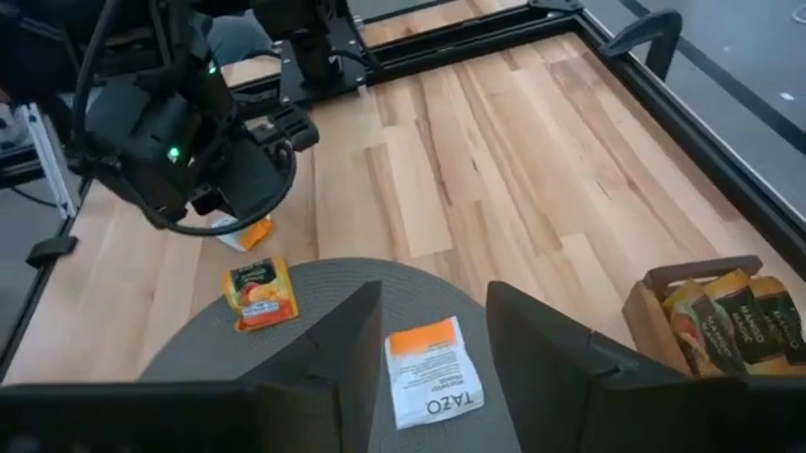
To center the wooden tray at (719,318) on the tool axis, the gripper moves 7.5 inches to the right and 3.4 inches down.
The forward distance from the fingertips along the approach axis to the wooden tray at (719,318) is 4.8 inches.
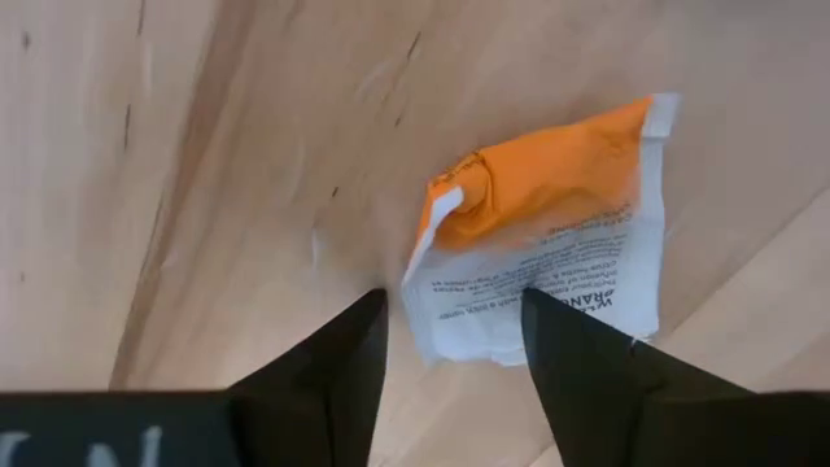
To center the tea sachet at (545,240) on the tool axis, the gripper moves 0.7 inches to the right and 0.9 inches up.
